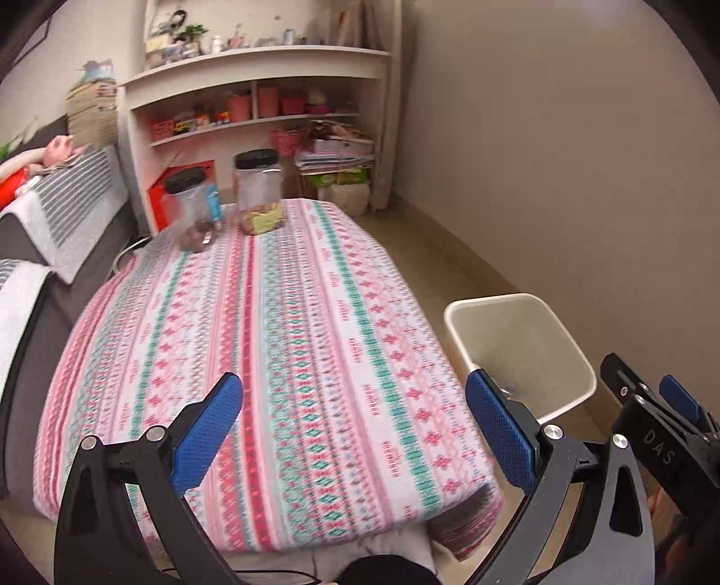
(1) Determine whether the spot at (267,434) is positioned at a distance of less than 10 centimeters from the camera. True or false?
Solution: False.
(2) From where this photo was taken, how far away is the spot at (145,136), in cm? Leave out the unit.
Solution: 72.4
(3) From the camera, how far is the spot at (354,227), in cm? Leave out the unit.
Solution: 59.4
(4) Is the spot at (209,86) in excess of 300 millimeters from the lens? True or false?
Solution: True.
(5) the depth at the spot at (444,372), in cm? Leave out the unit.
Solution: 31.6
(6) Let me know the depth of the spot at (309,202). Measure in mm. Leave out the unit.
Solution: 668
